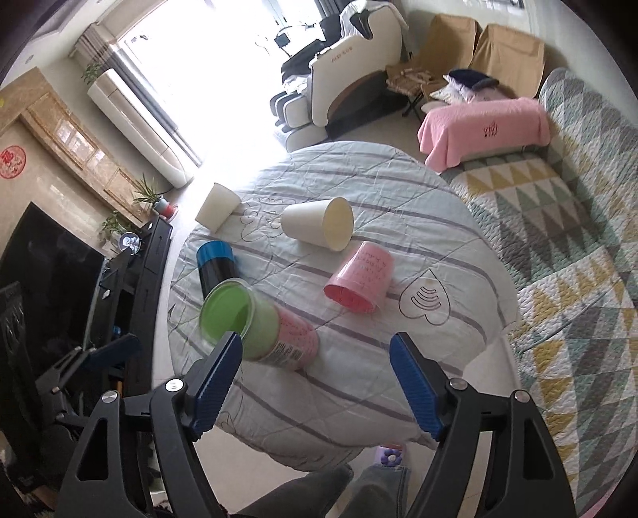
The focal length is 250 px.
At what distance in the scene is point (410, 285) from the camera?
28.0 centimetres

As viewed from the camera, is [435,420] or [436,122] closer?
[435,420]

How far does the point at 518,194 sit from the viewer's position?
1.950 feet

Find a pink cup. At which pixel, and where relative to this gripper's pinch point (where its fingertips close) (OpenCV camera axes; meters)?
(358, 279), offset (0.044, -0.030, 0.120)

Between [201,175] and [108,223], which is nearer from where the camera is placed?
[108,223]

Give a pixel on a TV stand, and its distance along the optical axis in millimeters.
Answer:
(130, 279), 1434 millimeters

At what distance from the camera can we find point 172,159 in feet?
6.849

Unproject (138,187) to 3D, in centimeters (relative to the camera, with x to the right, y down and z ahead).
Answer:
(-174.0, -85.3, 187.1)

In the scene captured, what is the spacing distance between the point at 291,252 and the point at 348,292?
0.142 metres

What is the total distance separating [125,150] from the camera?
176.2 cm

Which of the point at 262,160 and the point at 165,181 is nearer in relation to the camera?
the point at 262,160

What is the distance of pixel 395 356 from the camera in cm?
11.1

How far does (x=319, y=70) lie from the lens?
1.163 meters

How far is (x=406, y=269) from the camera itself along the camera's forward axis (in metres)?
0.291

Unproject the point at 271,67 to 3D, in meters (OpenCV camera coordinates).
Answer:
(-0.477, -2.282, 1.994)

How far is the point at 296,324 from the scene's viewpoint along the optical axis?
9.94 inches

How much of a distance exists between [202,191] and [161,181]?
29.33 inches

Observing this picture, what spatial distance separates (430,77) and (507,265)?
1468mm

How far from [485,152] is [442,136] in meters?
0.220
